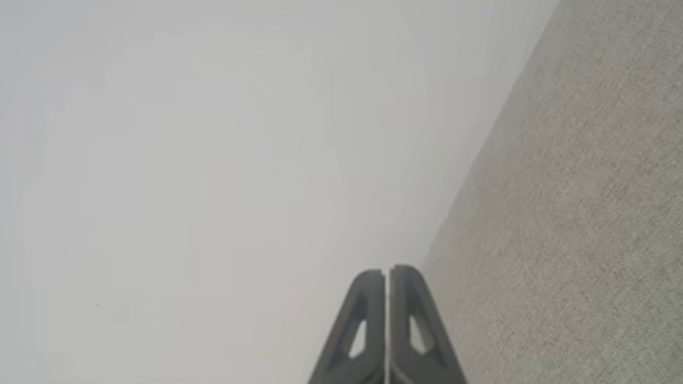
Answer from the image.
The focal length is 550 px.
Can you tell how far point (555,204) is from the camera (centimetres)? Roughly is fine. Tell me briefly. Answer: The range from the camera to point (555,204) is 27 cm.
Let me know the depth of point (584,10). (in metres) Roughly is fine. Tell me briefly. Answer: The depth of point (584,10) is 0.30 m.
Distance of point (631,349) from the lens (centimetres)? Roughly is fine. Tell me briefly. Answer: The range from the camera to point (631,349) is 19 cm.
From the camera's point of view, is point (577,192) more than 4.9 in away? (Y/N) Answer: Y
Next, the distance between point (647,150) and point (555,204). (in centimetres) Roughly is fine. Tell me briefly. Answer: The estimated distance from point (555,204) to point (647,150) is 6 cm.
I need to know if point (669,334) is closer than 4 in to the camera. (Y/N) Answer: N
